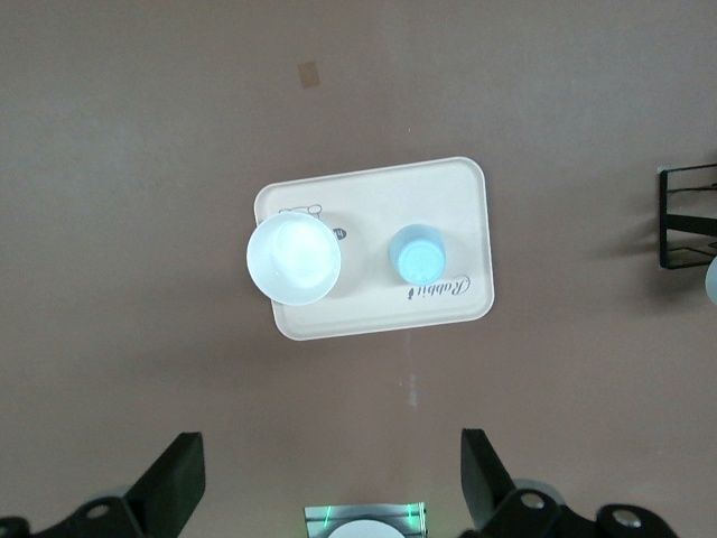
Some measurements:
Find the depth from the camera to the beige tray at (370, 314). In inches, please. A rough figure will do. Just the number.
24
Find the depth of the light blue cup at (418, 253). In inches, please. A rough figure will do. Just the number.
20
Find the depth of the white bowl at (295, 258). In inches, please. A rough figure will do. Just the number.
23
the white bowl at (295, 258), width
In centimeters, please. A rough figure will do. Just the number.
12
